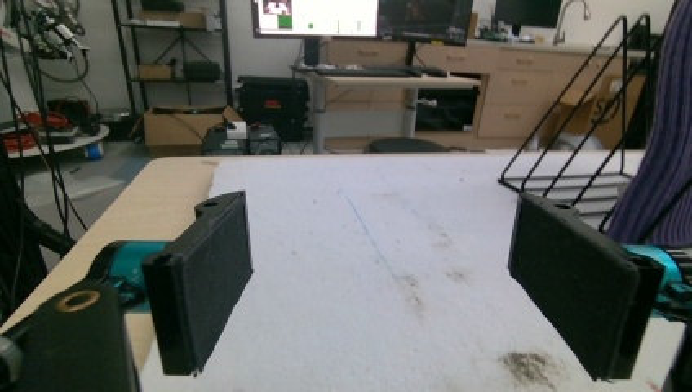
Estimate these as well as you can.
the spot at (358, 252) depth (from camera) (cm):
25.9
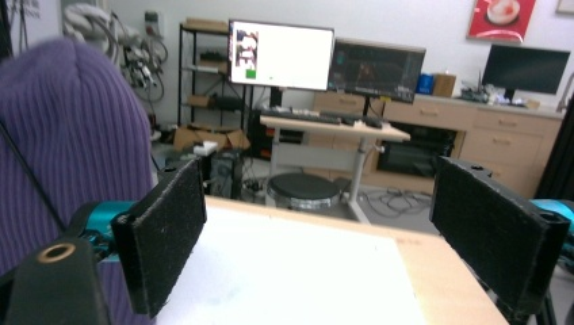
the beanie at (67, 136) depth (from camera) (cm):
20.5
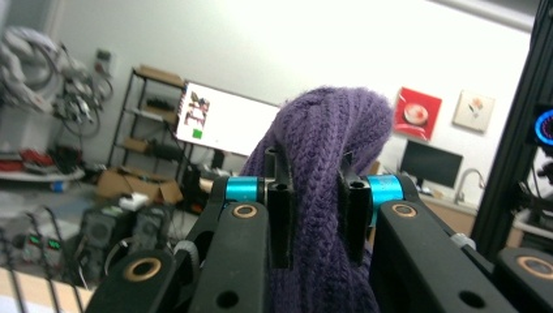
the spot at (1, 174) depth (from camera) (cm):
213.8
